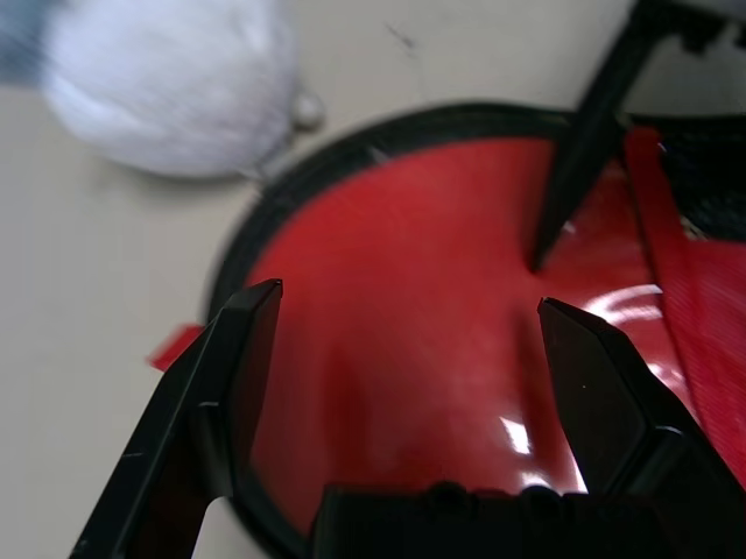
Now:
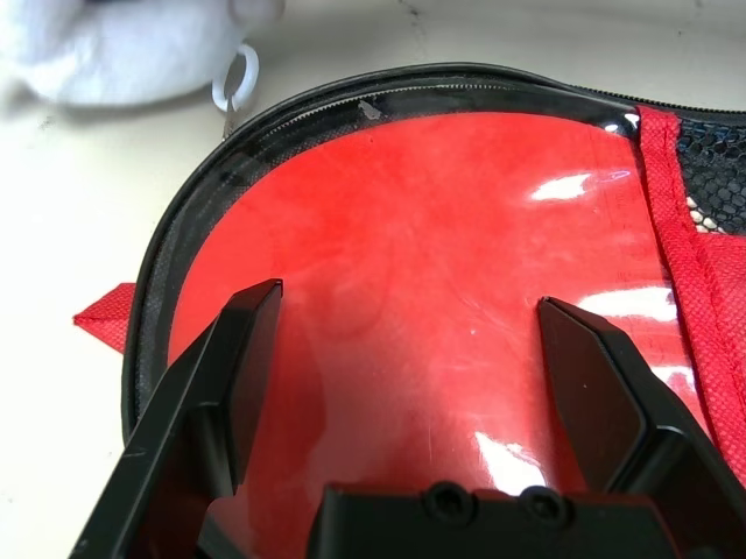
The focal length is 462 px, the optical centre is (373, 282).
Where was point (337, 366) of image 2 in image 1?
[402, 386]
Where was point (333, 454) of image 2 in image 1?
[407, 455]
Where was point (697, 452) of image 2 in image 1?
on the gripper
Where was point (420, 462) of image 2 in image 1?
[475, 455]
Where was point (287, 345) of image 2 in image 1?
[361, 373]
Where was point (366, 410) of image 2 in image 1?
[428, 418]
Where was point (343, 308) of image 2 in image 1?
[400, 339]
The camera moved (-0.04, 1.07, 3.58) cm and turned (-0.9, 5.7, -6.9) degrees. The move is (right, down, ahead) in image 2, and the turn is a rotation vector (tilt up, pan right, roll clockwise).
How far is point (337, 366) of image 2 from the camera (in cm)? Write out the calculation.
Same point in image 1: (402, 386)
Lens distortion: small
With the camera's turn undone = (402, 386) rotated by (0.9, -5.7, 6.9) degrees = (344, 378)
Disparity in y = 378 - 366 = 12 px
Pixels from centre = 378 - 282 = 96 px
Depth = (focal length × move down - pixels from centre × move ahead) / disparity = (462 × 1.07 - 96 × 3.58) / 12 = (494.34 - 343.68) / 12 = 150.66 / 12 = 12.6 cm
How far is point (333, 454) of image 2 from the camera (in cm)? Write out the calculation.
Same point in image 1: (407, 455)
Lens distortion: small
With the camera's turn undone = (407, 455) rotated by (0.9, -5.7, 6.9) degrees = (341, 447)
Disparity in x = 341 - 333 = 8 px, too small to triangulate
Estimated depth ≈ 11.8 cm
